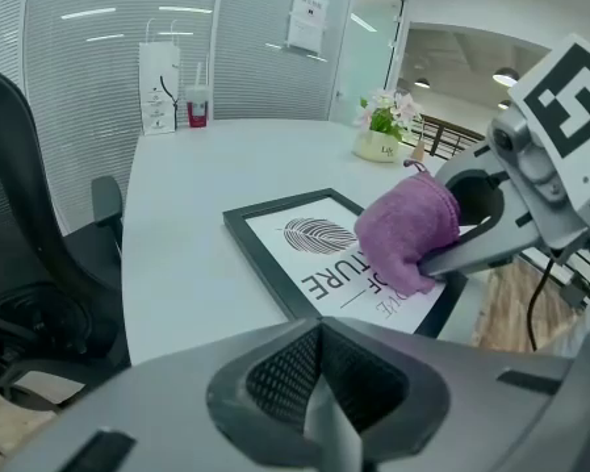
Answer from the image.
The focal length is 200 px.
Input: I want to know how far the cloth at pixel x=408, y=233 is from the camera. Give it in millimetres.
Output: Approx. 121 millimetres.
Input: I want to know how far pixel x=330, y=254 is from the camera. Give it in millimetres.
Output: Approx. 175 millimetres.
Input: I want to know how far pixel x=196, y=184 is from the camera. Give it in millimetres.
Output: Approx. 276 millimetres.
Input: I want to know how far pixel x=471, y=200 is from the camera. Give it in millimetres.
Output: Approx. 135 millimetres.
